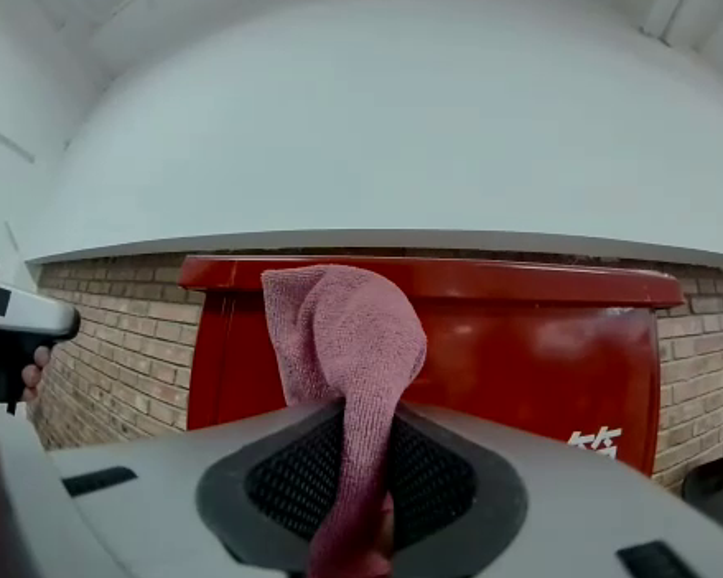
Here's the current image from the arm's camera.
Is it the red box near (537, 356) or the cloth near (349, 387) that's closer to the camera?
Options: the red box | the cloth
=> the cloth
